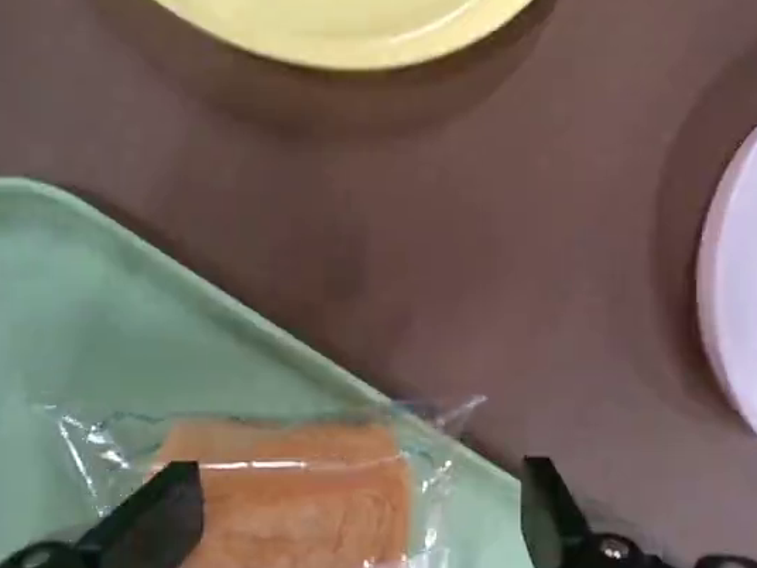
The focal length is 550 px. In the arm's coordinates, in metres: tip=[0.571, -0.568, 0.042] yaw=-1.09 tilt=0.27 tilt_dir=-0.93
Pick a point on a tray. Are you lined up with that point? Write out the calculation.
Tray: pixel (62, 308)
Where the gripper would land: (346, 429)
Offset right in the image ≈ -0.088 m
Offset up in the image ≈ 0.044 m
Image right, in the arm's axes = (cos(yaw), sin(yaw)) = (cos(-1.09), sin(-1.09)) = (0.462, -0.887)
Image up, in the arm's axes = (-sin(yaw), cos(yaw)) = (0.887, 0.462)
Move = offset right * image right + offset up * image up = -0.088 * (0.462, -0.887) + 0.044 * (0.887, 0.462) = (-0.002, 0.098) m
Target = tip + move = (0.571, -0.568) + (-0.002, 0.098) = (0.569, -0.470) m
Distance to move = sqrt((-0.002)^2 + 0.098^2) = 0.098 m
Lined up (within 0.02 m)? 0.098 >= 0.02, so no
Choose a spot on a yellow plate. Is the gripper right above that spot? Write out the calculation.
Yellow plate: pixel (342, 4)
Where the gripper would land: (346, 429)
Offset right in the image ≈ 0.002 m
Offset up in the image ≈ 0.142 m
Image right, in the arm's axes = (cos(yaw), sin(yaw)) = (cos(-1.09), sin(-1.09)) = (0.462, -0.887)
Image up, in the arm's axes = (-sin(yaw), cos(yaw)) = (0.887, 0.462)
Move = offset right * image right + offset up * image up = 0.002 * (0.462, -0.887) + 0.142 * (0.887, 0.462) = (0.127, 0.064) m
Target = tip + move = (0.571, -0.568) + (0.127, 0.064) = (0.698, -0.504) m
Distance to move = sqrt(0.127^2 + 0.064^2) = 0.142 m
Lined up (within 0.02 m)? 0.142 >= 0.02, so no
